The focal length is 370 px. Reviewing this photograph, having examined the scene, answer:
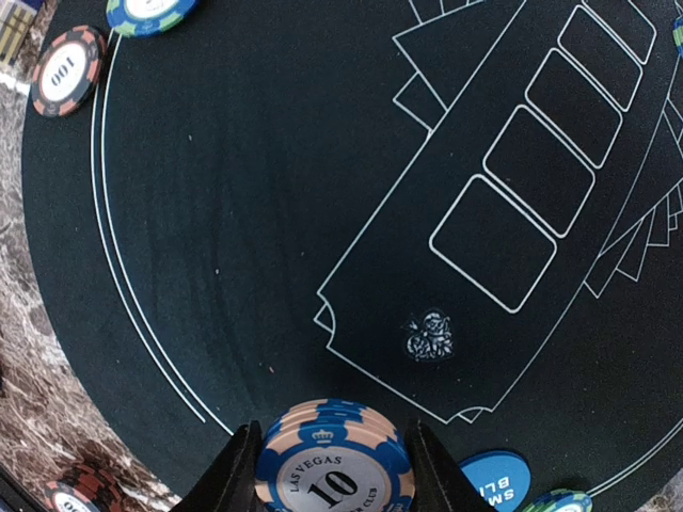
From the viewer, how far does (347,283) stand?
4.92 inches

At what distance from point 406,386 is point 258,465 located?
0.068 meters

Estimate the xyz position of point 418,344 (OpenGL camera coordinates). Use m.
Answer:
(0.031, -0.032, -0.127)

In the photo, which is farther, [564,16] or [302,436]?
[564,16]

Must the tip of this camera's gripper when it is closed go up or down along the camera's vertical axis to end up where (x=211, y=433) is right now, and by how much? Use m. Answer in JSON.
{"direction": "down", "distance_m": 0.020}

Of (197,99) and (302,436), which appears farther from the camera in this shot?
(197,99)

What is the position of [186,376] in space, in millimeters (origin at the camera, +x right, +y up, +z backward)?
(-56, -46, -129)

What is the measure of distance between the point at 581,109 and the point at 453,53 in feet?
0.195

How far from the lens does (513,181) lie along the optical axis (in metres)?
0.121

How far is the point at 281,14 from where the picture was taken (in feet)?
0.380

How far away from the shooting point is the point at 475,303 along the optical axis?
0.126 m

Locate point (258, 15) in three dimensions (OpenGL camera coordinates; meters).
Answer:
(-0.028, 0.091, -0.116)

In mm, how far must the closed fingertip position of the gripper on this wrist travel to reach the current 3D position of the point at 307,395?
37

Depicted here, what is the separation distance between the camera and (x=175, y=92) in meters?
0.119

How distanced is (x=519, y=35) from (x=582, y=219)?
78 millimetres

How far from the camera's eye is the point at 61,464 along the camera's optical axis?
0.137 metres

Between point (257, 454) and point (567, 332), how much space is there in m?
0.125

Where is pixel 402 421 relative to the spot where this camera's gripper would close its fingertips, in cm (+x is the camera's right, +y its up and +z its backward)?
(2.7, -1.2, -3.6)

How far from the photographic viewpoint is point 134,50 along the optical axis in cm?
11.7

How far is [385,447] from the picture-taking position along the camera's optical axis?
2.90 inches

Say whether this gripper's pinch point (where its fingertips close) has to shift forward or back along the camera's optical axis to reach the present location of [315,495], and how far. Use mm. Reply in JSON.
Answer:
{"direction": "back", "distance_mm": 17}

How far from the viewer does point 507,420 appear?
130 millimetres

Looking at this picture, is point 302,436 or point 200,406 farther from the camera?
point 200,406

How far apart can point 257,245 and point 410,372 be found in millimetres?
72

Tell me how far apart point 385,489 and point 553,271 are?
0.333 feet
